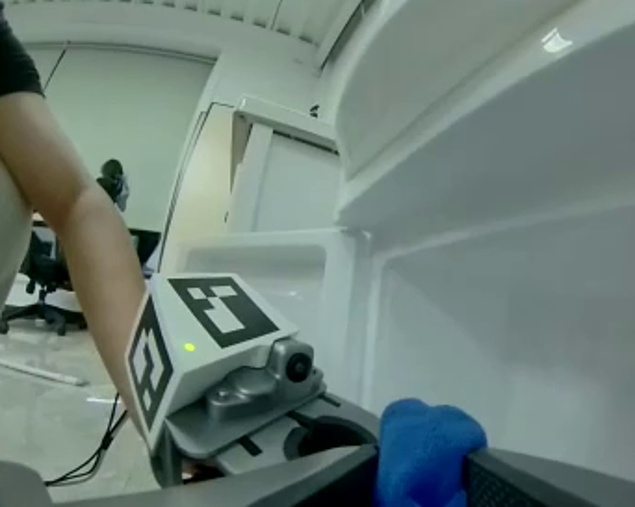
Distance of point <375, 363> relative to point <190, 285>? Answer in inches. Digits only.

6

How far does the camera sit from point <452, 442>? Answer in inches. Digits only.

3

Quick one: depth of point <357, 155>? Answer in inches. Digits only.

7

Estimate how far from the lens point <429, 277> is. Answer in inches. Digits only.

10

